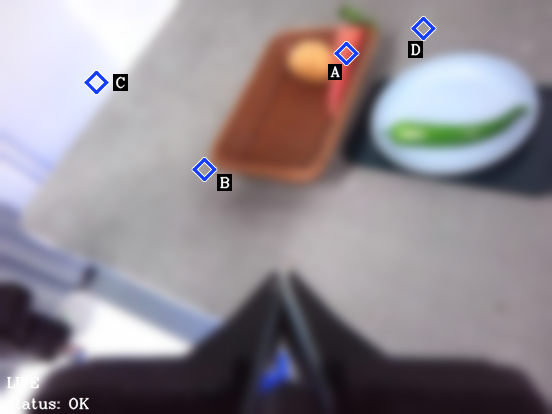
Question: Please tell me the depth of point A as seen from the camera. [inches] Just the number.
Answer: 22.4

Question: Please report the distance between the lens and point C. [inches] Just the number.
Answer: 54.0

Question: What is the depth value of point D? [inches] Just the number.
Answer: 24.8

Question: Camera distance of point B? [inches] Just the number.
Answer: 25.9

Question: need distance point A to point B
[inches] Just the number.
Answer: 11.4

